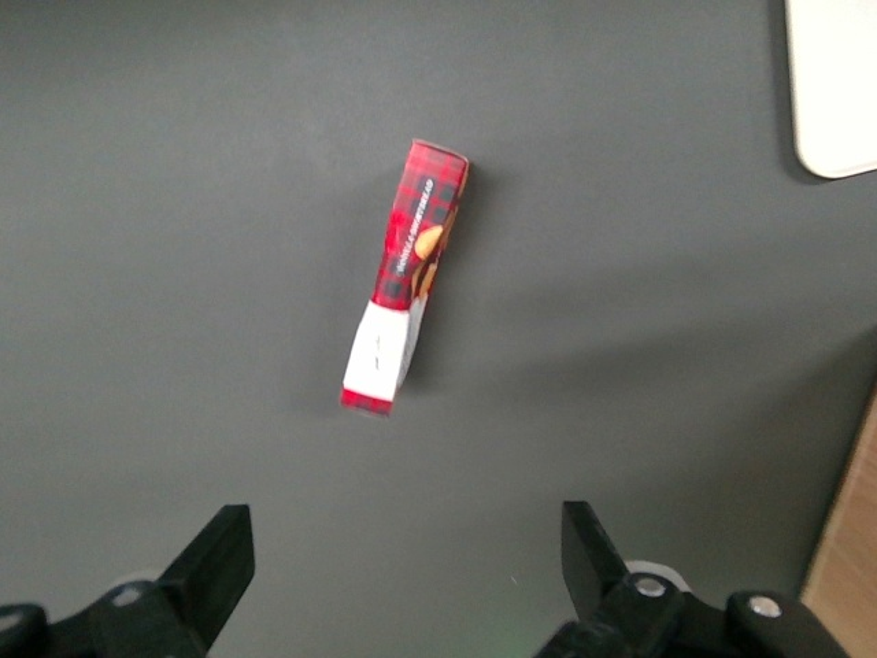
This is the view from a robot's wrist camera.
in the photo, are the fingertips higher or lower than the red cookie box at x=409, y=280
lower
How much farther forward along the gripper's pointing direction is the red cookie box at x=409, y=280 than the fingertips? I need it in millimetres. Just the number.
232
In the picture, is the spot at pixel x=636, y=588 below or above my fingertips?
below
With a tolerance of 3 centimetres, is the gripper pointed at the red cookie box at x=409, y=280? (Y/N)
N
